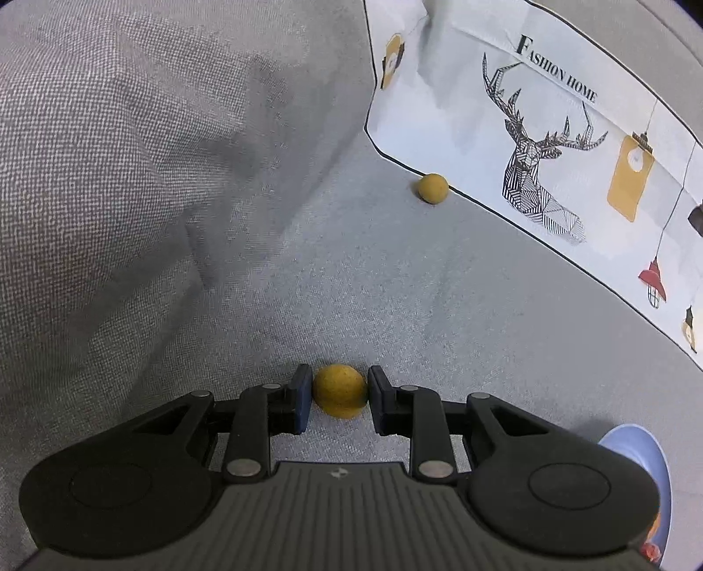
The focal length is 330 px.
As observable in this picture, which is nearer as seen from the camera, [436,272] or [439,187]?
[436,272]

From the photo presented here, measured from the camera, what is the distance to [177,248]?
121mm

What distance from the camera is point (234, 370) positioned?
0.541ft

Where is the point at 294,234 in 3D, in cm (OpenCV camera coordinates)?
(-3.3, -4.1, 22.0)

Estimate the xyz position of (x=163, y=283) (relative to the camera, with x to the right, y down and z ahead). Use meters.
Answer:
(-0.075, -0.004, 0.122)

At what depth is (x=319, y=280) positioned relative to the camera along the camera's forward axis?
207 millimetres

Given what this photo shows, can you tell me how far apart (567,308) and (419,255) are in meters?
0.154

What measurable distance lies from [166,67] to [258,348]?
5.70 inches

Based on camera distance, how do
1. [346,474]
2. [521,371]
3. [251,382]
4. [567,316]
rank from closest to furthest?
[346,474] → [251,382] → [521,371] → [567,316]

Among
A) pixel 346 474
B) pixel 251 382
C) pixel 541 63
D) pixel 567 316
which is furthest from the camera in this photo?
pixel 541 63

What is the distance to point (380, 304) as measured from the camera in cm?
20.7

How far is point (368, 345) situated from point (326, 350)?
0.084 ft

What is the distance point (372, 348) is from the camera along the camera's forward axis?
190 millimetres

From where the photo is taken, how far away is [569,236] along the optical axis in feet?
0.978

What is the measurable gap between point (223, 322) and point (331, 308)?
65 mm

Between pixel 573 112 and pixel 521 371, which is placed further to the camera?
pixel 573 112

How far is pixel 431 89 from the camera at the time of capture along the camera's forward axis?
32.7 cm

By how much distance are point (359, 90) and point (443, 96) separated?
0.178m

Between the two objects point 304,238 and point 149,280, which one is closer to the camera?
point 149,280

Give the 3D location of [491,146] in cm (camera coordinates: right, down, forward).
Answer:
(17.1, -16.9, 31.9)

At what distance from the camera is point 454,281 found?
0.230 metres

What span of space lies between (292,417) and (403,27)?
33.3 centimetres

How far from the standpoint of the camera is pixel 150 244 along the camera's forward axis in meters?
0.102
